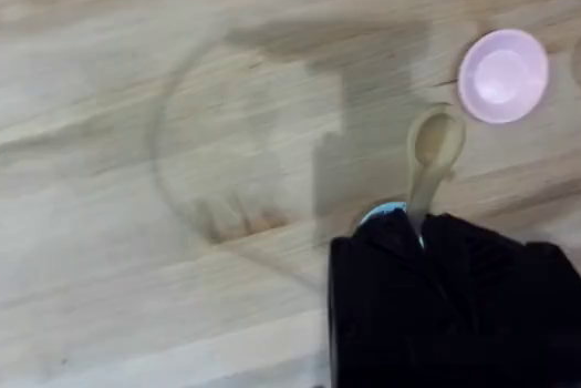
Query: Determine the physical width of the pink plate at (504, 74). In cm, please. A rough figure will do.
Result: 8 cm
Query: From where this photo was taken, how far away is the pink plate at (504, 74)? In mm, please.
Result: 360 mm
